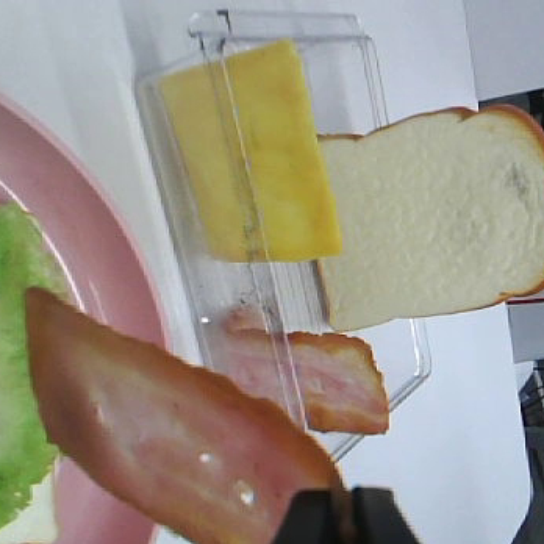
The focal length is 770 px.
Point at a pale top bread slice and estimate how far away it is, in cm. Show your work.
Location: (452, 194)
Edges: (422, 114), (455, 311)
Apparent size = sqrt((455 - 422)**2 + (311 - 114)**2) = 200 px
Real size ~ 10.0 cm
Distance = focal length * real size / apparent size = 770 * 10.0 / 200 = 38.5 cm
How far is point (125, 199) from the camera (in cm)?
31.6
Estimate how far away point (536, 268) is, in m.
0.379
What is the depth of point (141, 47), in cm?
32.8
